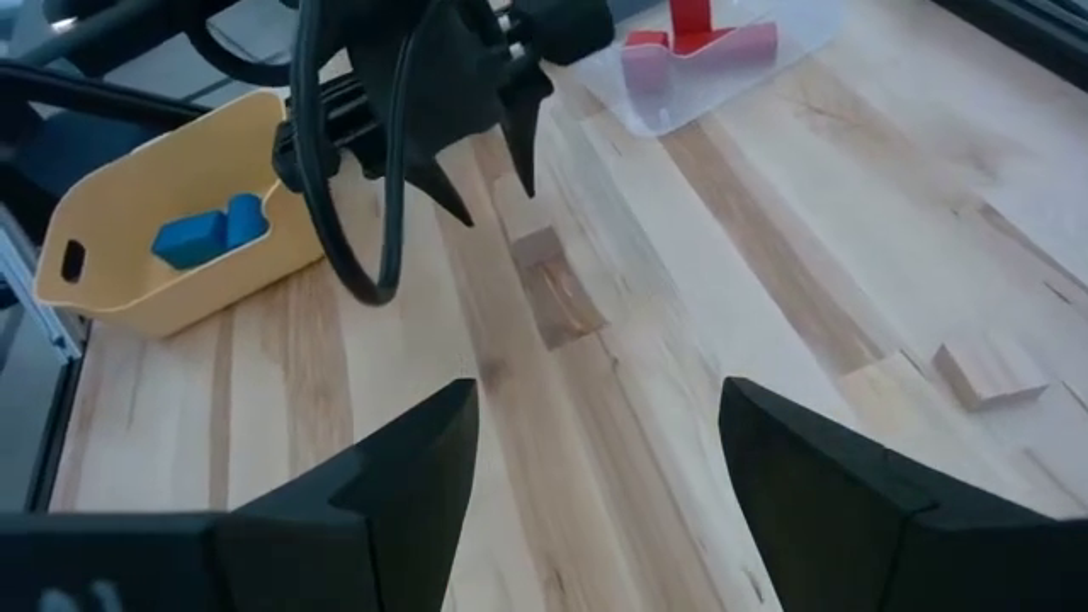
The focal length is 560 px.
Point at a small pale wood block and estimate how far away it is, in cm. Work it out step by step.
Location: (991, 373)
Edge pixels: (982, 333), (997, 404)
Size in pixels = sqrt((997 - 982)^2 + (404 - 333)^2) = 73 px
Actual size: about 3.5 cm
Distance = focal length * actual size / size in pixels = 560 * 3.5 / 73 = 26.8 cm
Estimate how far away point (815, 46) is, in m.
0.41
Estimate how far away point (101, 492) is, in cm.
37.6
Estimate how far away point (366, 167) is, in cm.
28.8
